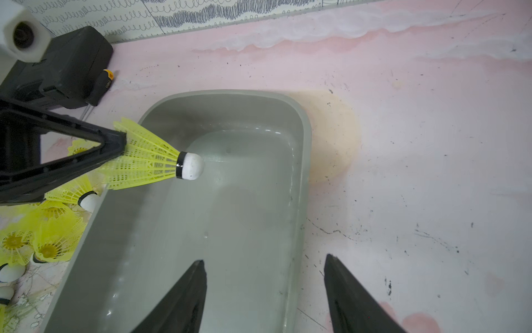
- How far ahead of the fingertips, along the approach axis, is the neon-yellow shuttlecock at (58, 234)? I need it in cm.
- About 14.8 cm, forward only.
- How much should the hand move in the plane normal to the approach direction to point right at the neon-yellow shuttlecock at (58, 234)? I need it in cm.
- Go 32.4 cm to the left and 13.5 cm down.
